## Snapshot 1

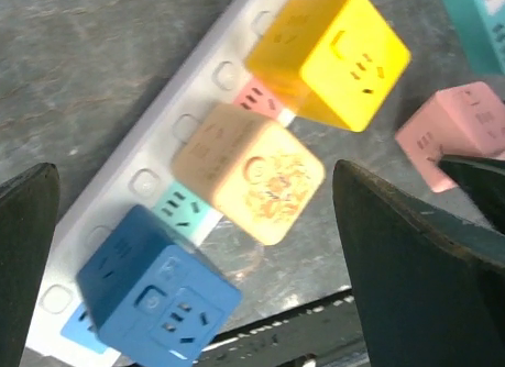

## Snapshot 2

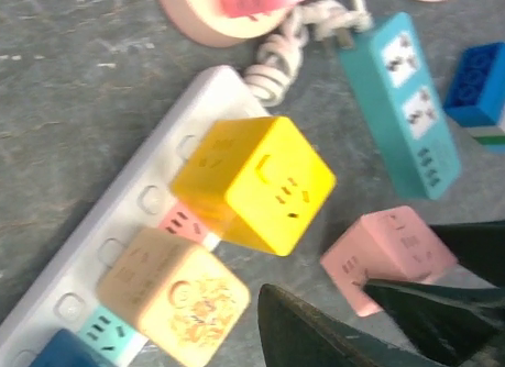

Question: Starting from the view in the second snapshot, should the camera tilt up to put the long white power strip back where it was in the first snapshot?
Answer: no

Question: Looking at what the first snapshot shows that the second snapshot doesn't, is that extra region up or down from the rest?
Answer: down

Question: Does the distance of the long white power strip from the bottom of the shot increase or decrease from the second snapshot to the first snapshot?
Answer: increase

